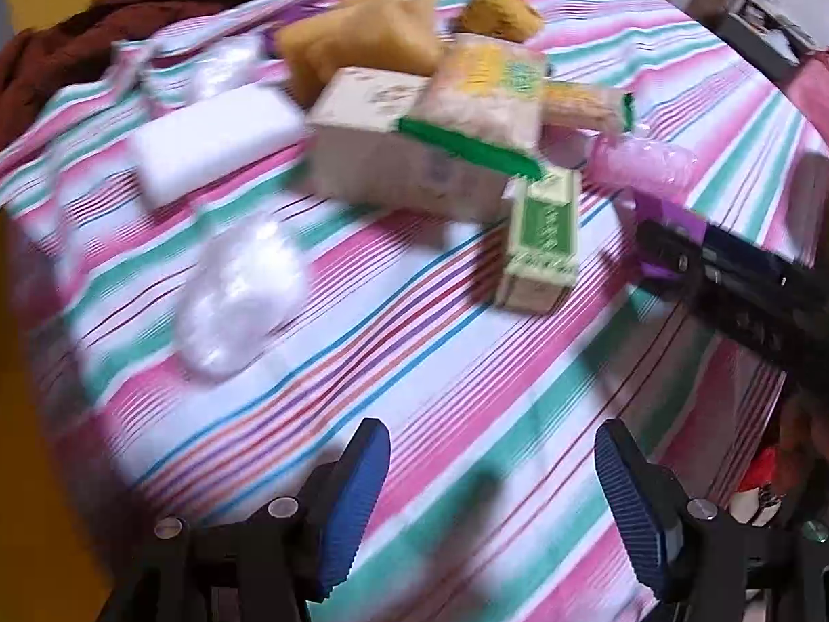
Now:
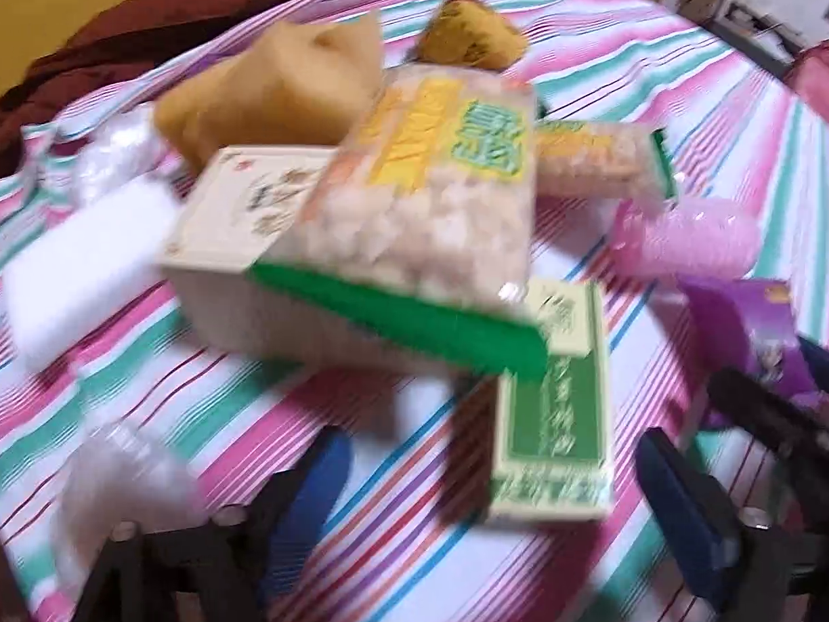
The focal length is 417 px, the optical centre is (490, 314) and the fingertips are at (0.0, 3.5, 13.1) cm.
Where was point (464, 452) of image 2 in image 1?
[487, 261]
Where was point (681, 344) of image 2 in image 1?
[628, 230]
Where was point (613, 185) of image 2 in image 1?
[591, 122]
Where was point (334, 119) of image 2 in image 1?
[419, 59]
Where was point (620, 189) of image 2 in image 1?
[596, 125]
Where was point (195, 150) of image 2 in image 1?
[315, 67]
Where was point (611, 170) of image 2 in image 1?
[590, 112]
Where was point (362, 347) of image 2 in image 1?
[427, 195]
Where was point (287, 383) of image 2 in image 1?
[371, 216]
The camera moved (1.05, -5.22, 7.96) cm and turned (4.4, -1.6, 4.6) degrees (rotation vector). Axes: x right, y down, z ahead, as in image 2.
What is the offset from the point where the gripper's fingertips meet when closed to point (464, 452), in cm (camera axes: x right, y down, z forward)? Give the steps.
In image 1: (487, 261)
Lens distortion: small
Corrected for the turn = (487, 261) rotated by (-4.4, 1.6, -4.6) degrees = (496, 293)
Shift in y = 293 − 452 = -159 px
Pixels from centre = 293 − 314 = -21 px
Depth = (focal length × move down − pixels from centre × move ahead) / shift = (417 × (-5.22) − (-21) × 7.96) / (-159) = (-2176.74 − (-167.16)) / (-159) = -2009.58 / (-159) = 12.6 cm
Right of the camera ≈ -0.8 cm
Down from the camera ≈ 4.4 cm
Offset = (right, down, depth) − fingertips = (-0.8, 4.4, 12.6) − (0.0, 3.5, 13.1) = (-0.8, 0.9, -0.5) cm
Would the fingertips close on that exact spot? yes
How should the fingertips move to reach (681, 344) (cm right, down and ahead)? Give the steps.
In image 1: (628, 230)
Lens distortion: too large to triangulate
Depth by eye ≈ 15.9 cm
Right of the camera ≈ 7.9 cm
Down from the camera ≈ 1.2 cm
Offset = (right, down, depth) − fingertips = (7.9, 1.2, 15.9) − (0.0, 3.5, 13.1) = (7.9, -2.3, 2.8) cm
Would the fingertips close on that exact spot? no
